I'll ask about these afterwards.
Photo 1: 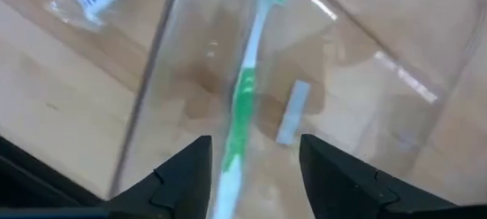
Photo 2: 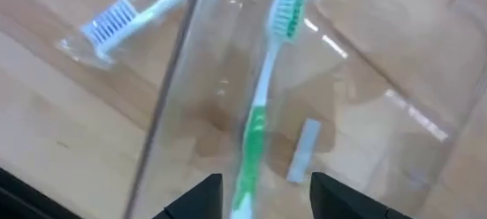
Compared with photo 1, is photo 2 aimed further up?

yes

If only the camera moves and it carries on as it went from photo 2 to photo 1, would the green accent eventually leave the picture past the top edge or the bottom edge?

the top edge

